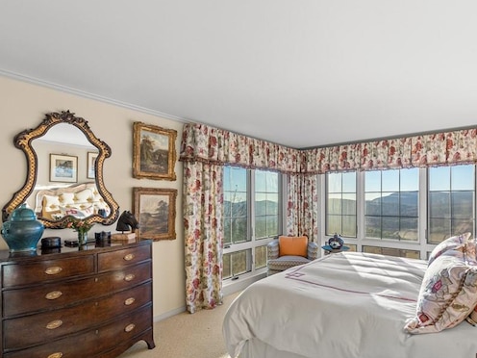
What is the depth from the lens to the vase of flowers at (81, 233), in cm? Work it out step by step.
Opposite edges: (90, 218), (78, 246)
Physical span parallel to the image plane ≈ 26.5 cm
Apparent span = √((90 - 78)² + (246 - 218)²) = 30 px
Focal length ≈ 290 px
Distance from the camera = focal length × physical span / apparent span = 290 × 26.5 / 30 = 256.2 cm
